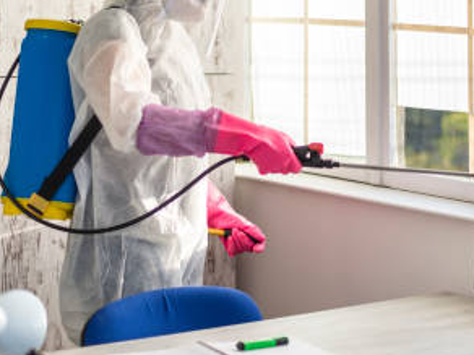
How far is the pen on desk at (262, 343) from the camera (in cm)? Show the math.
Edge pixels: (235, 347), (289, 341)
Actual size ≈ 11.2 cm
Size in pixels = √((289 - 235)² + (347 - 341)²) = 54 px
Focal length ≈ 1130 px
Distance = focal length · actual size / size in pixels = 1130 · 11.2 / 54 = 234.4 cm
